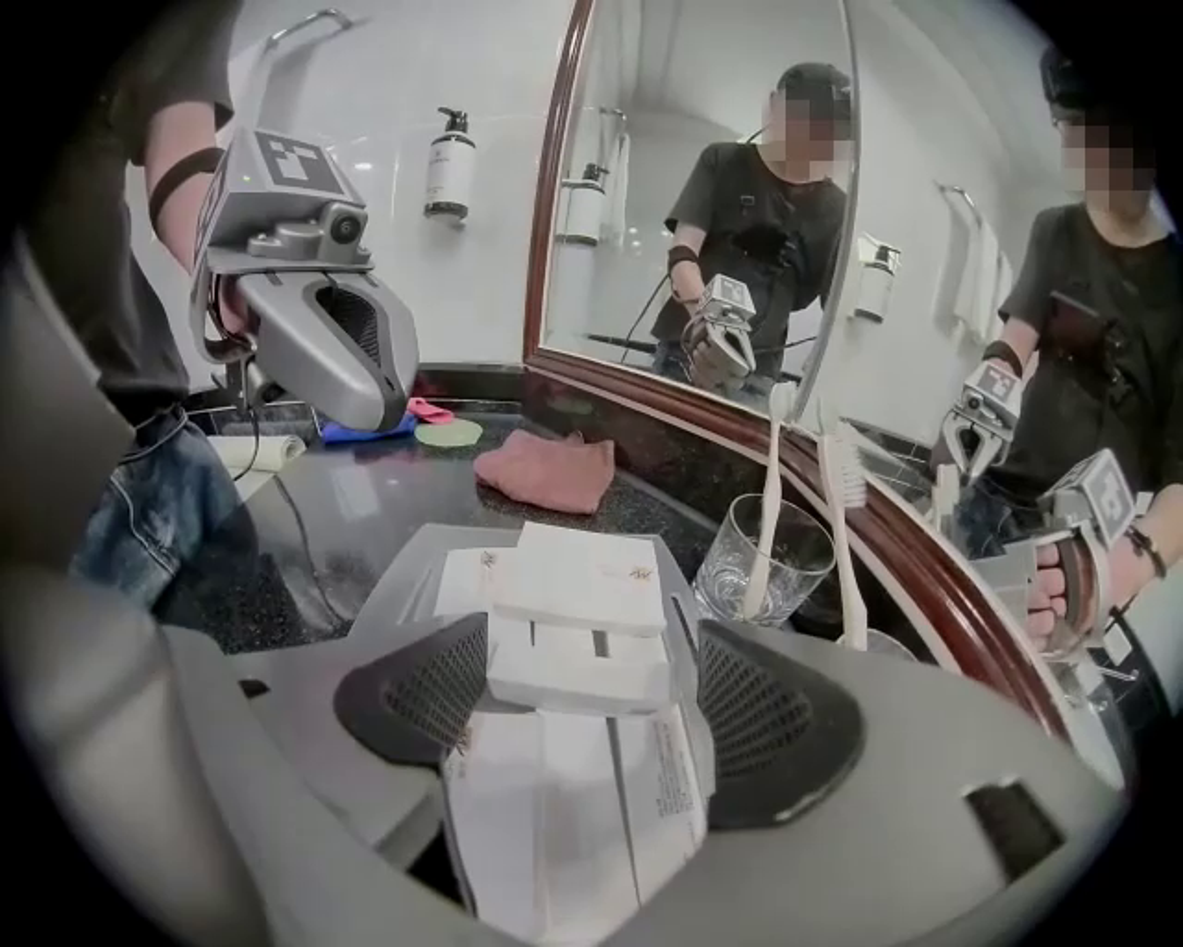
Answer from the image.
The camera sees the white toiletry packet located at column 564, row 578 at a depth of 14.7 centimetres.
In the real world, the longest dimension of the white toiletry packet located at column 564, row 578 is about 8.9 centimetres.
